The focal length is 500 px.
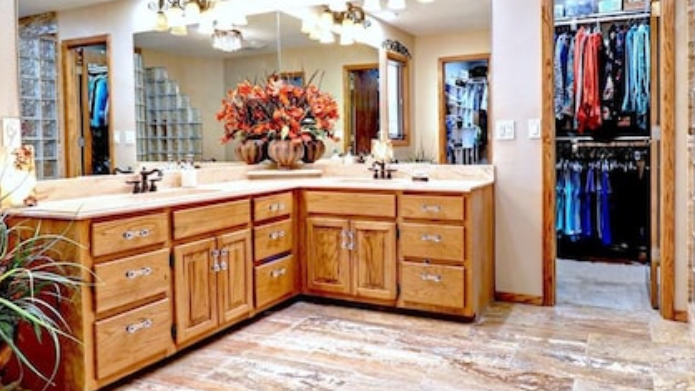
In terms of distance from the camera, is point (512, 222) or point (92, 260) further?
point (512, 222)

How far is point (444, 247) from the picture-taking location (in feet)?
9.37

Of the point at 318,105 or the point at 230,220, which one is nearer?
the point at 230,220

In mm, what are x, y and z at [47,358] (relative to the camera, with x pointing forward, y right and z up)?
(2309, -1231, -671)

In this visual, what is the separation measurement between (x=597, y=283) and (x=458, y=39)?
6.73 ft

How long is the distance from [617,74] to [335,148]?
8.05 ft

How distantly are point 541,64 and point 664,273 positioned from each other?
57.1 inches

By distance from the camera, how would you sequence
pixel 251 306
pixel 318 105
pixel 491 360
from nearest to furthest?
pixel 491 360 → pixel 251 306 → pixel 318 105

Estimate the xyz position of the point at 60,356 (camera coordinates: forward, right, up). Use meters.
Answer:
(2.25, -1.15, -0.65)

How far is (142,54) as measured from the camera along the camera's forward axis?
308cm

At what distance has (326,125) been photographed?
376 cm

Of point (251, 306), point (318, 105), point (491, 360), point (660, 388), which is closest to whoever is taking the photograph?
point (660, 388)

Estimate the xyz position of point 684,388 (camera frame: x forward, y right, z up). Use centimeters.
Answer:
(201, 141, -81)

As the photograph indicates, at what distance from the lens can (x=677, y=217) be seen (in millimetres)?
2724

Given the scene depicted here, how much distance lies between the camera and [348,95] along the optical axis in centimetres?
370

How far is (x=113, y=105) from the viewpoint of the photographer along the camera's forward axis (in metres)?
2.94

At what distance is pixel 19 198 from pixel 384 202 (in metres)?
1.77

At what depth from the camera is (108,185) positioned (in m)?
2.89

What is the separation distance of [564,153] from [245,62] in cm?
282

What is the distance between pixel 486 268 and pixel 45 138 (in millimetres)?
2454

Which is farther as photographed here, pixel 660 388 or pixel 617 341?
pixel 617 341

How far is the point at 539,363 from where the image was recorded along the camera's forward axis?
7.65 feet

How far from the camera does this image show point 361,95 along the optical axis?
12.0ft
